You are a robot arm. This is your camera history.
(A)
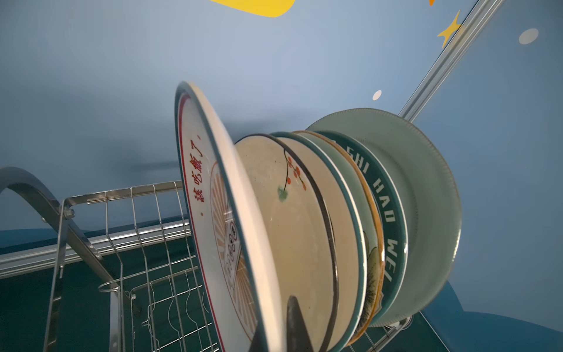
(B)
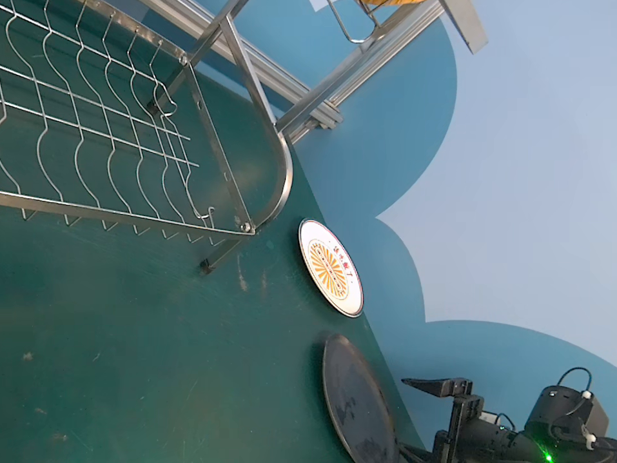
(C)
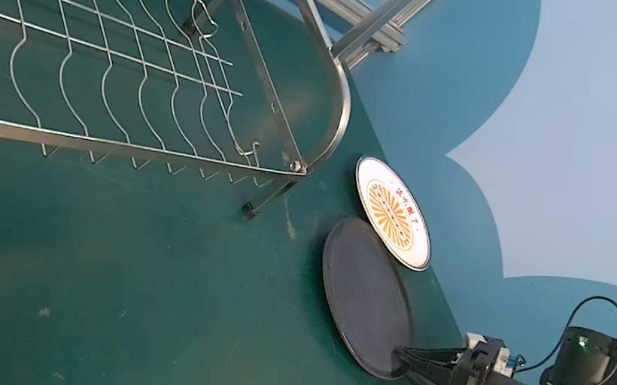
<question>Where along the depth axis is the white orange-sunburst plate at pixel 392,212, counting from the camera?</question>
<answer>Roughly 74.0cm</answer>
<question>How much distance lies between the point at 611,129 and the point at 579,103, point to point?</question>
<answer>Roughly 5.4cm</answer>
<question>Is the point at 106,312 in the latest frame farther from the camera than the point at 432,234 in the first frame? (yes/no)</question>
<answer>Yes</answer>
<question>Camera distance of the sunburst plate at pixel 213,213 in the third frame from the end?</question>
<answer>Roughly 17.7cm</answer>
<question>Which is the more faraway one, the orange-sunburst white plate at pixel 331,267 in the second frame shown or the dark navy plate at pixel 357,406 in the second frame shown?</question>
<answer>The orange-sunburst white plate</answer>
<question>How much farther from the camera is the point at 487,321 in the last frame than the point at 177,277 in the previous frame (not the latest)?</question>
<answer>39.6cm</answer>
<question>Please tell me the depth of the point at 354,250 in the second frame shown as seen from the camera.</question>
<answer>Roughly 90.8cm</answer>
